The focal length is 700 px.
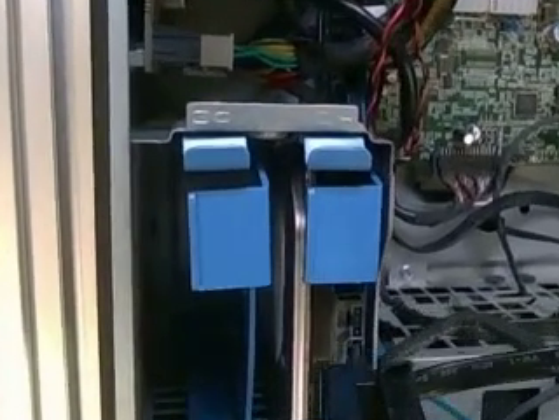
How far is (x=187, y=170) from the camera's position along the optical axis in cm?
17.6

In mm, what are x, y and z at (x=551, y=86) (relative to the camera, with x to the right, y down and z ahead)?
(132, -60, 328)

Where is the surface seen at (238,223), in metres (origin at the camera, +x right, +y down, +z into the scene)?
(-0.010, 0.003, 0.179)

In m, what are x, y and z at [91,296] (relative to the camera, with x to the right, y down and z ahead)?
(-0.089, 0.041, 0.333)

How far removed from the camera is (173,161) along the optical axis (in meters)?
0.180

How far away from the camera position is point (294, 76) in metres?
0.259

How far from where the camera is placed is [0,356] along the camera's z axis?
1.089 ft

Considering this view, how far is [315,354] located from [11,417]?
0.207 metres

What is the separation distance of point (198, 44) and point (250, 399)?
0.375 feet

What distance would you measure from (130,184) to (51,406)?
21.5 centimetres

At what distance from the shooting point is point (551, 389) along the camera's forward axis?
266mm

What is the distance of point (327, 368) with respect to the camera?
0.195m

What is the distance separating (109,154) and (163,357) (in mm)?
133

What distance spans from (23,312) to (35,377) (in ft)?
0.105

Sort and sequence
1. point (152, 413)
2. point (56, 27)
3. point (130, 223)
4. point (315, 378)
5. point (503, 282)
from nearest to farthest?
point (130, 223)
point (315, 378)
point (152, 413)
point (56, 27)
point (503, 282)

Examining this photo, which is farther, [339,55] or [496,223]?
[496,223]

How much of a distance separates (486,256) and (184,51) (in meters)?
0.220

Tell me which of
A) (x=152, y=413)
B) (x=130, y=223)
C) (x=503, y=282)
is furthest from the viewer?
(x=503, y=282)

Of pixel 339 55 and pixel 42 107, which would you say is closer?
pixel 339 55

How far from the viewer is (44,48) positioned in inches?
12.34

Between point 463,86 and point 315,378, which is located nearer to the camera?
point 315,378

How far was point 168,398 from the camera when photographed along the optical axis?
0.269 m

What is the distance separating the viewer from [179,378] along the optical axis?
0.896 ft
